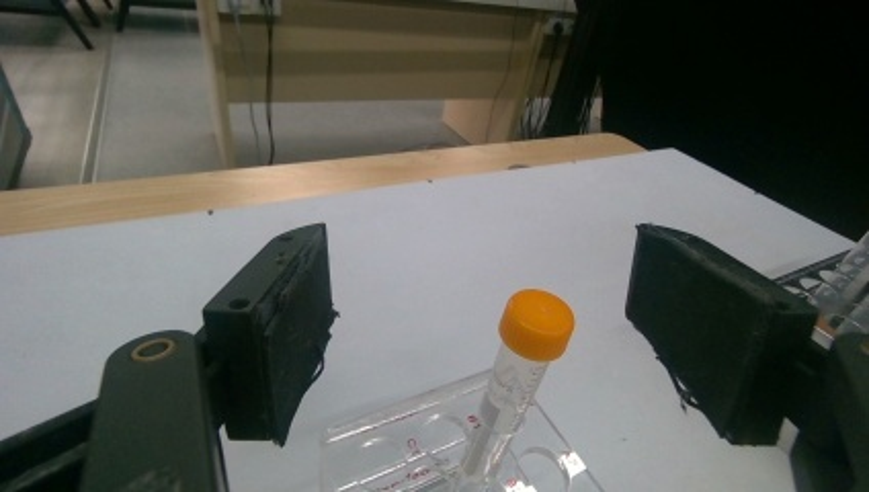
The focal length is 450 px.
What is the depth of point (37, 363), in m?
0.226
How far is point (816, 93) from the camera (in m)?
0.935
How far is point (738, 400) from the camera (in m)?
0.075
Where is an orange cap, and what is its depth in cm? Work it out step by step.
Location: (538, 314)
Endpoints: (503, 314), (569, 336)
Size in pixels = √((569 - 503)² + (336 - 314)²) = 70 px
Real size ≈ 2.0 cm
Distance = focal length × real size / size in pixels = 450 × 2.0 / 70 = 12.9 cm
